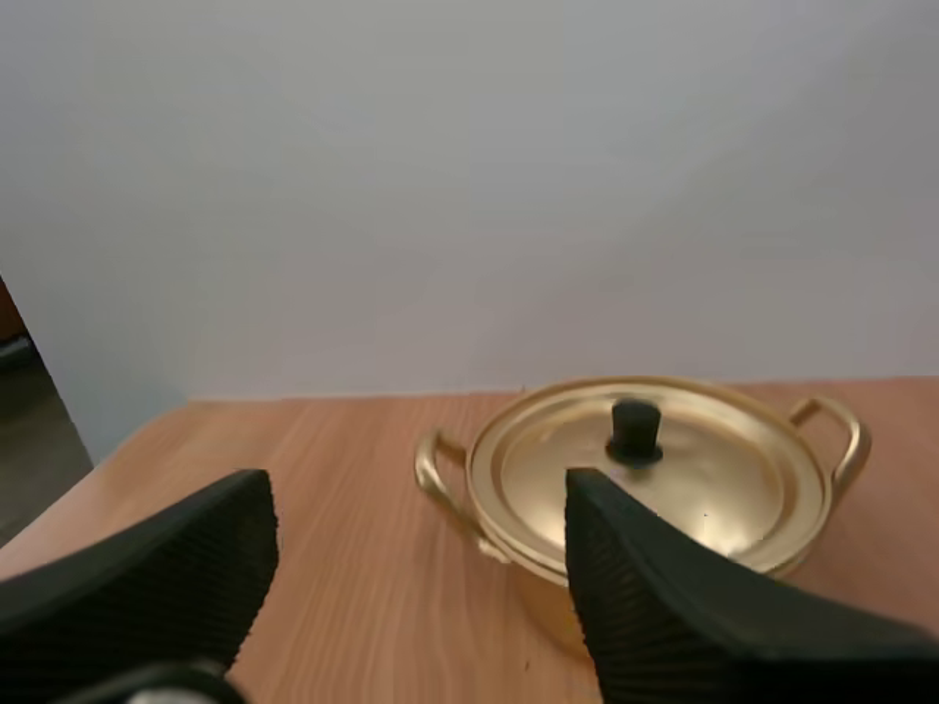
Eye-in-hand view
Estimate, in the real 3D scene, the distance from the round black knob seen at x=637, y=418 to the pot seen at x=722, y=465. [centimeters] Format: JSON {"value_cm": 4.4}
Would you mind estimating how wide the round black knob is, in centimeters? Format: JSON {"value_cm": 2.0}
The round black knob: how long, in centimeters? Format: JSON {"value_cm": 3.1}
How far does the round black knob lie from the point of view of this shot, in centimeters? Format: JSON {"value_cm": 26.6}
